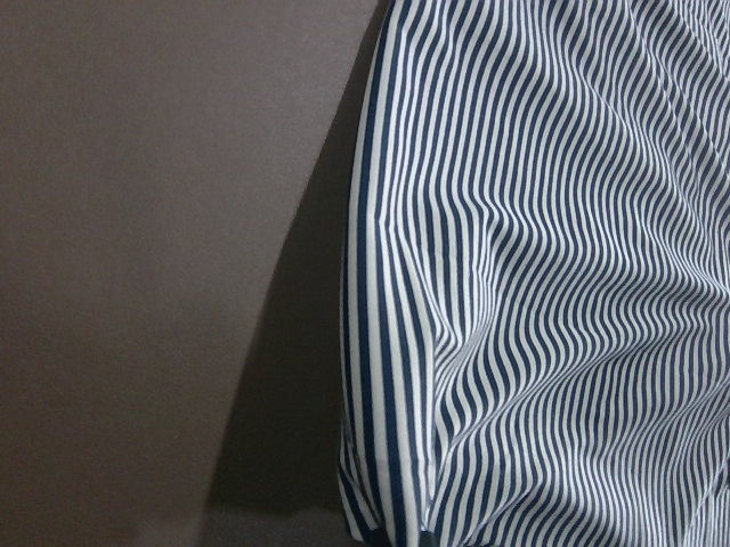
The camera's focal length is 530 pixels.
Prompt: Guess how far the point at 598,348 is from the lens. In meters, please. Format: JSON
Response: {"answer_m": 0.251}

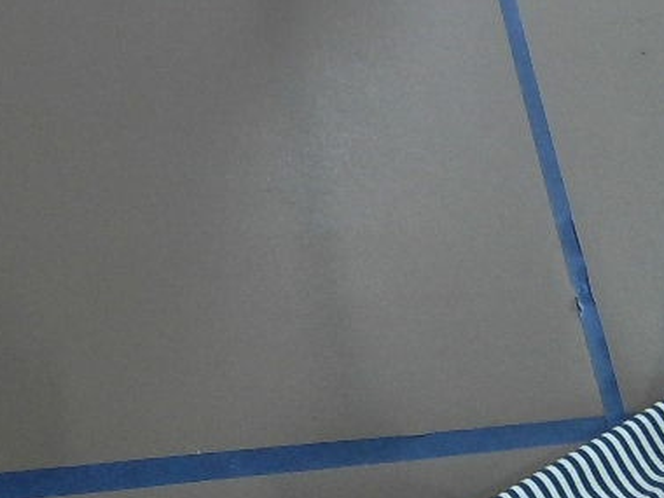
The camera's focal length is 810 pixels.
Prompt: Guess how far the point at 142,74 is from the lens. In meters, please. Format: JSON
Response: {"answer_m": 0.342}

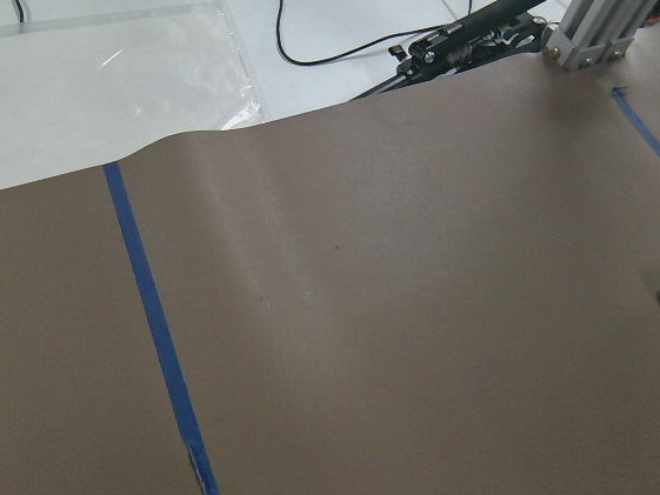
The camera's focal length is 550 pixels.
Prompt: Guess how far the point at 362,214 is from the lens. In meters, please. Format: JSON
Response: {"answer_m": 0.377}

